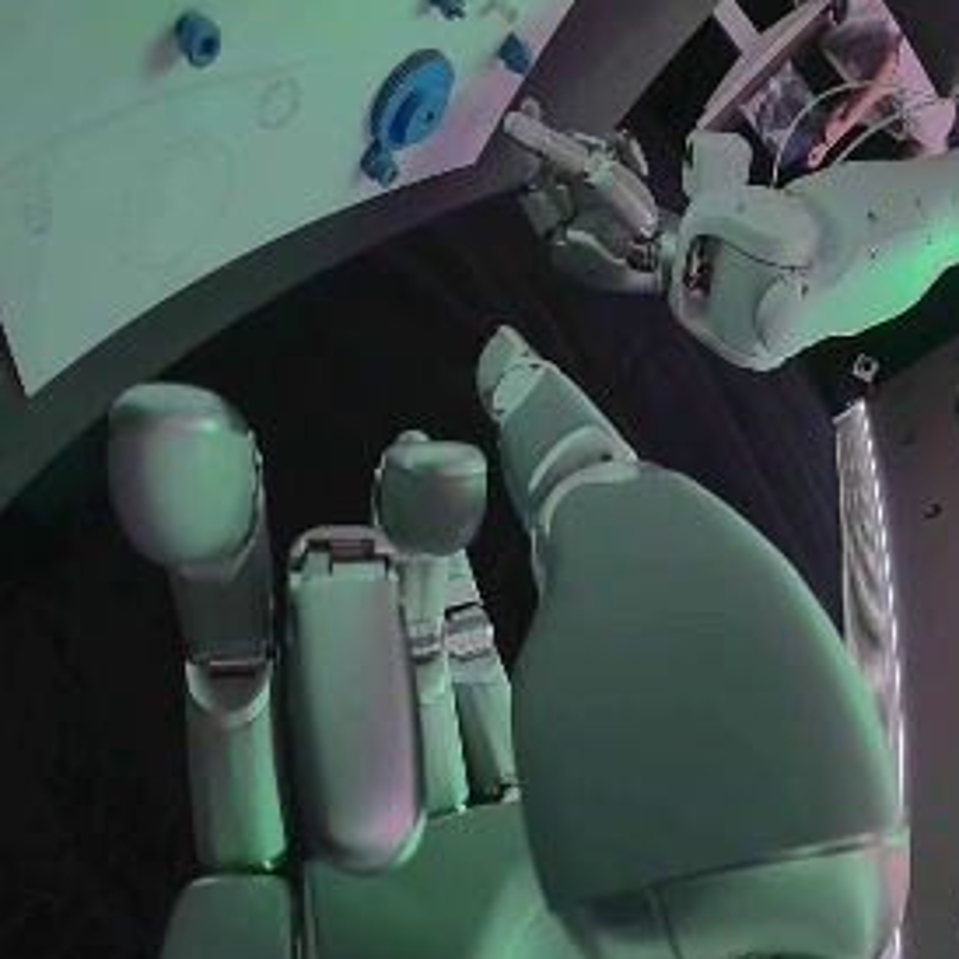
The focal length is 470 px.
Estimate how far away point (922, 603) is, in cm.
136.0
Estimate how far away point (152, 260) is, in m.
0.163
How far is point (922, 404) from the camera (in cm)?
194.2
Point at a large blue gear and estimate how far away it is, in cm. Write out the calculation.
Position in the image: (407, 106)
Edge pixels: (389, 147), (435, 53)
Span in pixels = √((435 − 389)² + (147 − 53)²) = 105 px
Physical span ≈ 5.4 cm
Distance from the camera = focal length × physical span ÷ span in pixels = 470 × 5.4 ÷ 105 = 24.2 cm
